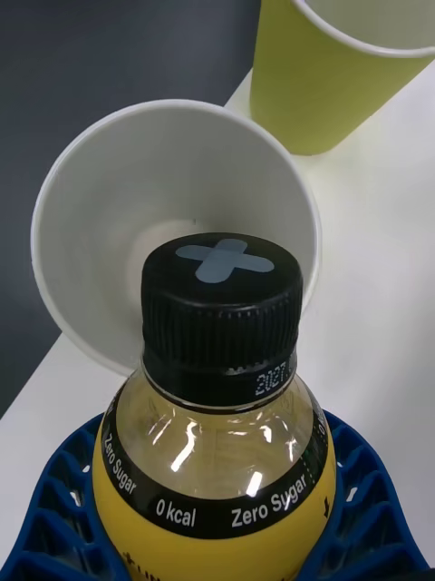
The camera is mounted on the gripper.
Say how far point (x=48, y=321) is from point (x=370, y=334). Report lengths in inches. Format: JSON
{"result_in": 17.3}

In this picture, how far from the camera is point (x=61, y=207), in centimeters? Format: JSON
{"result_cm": 26.8}

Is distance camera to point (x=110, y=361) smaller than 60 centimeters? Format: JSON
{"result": true}

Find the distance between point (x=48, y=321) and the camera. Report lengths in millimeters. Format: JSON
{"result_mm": 463}

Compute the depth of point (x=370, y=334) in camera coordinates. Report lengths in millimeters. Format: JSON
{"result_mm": 500}

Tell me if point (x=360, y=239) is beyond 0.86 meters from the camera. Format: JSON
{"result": false}

